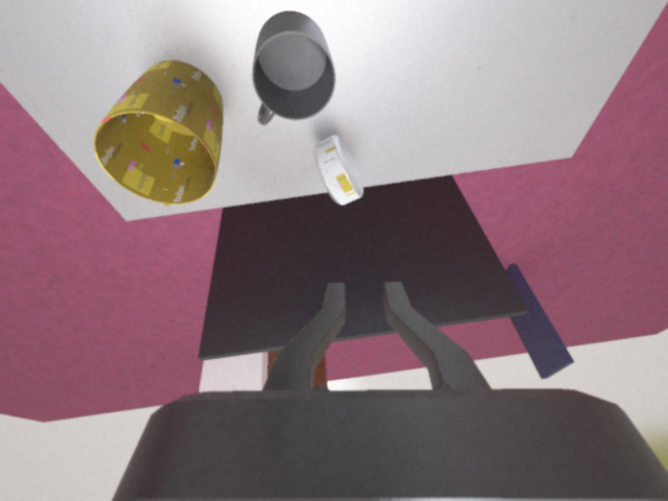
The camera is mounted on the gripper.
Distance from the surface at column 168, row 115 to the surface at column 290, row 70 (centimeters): 15 cm
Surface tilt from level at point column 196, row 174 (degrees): 88 deg
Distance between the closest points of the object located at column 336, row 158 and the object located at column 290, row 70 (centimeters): 5 cm
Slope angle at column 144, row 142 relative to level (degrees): 86 deg
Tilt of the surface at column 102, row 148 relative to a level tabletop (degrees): 89 deg
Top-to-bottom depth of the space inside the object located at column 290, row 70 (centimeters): 6 cm
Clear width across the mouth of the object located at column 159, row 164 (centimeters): 10 cm
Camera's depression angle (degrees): 38 deg
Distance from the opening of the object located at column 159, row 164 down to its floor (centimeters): 12 cm
